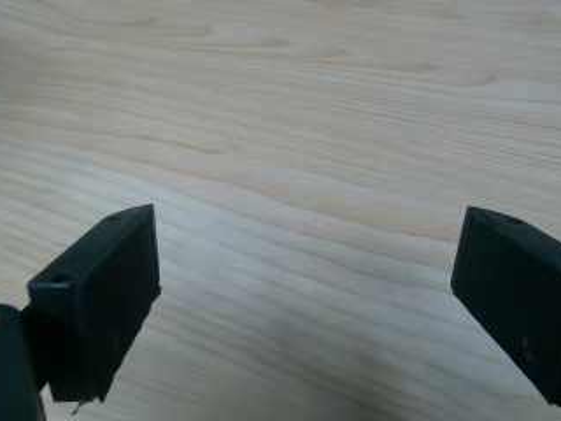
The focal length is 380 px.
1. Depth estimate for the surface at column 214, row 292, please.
140 millimeters or so.
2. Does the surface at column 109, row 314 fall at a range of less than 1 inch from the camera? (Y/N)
N
